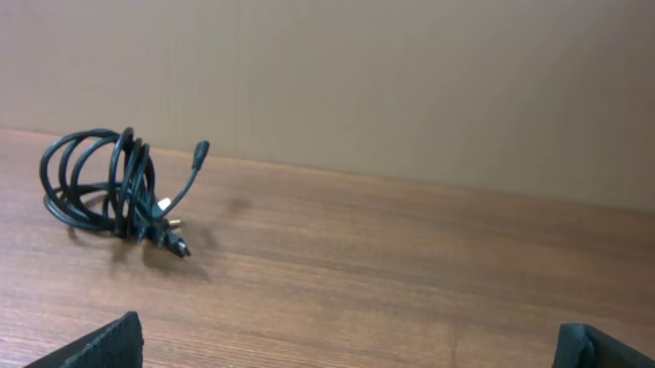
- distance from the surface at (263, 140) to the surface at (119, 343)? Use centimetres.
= 56.2
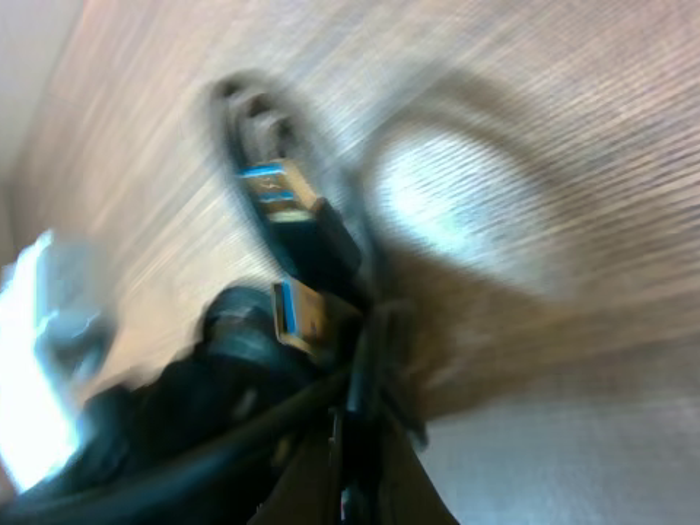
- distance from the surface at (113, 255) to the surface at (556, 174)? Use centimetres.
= 37.9
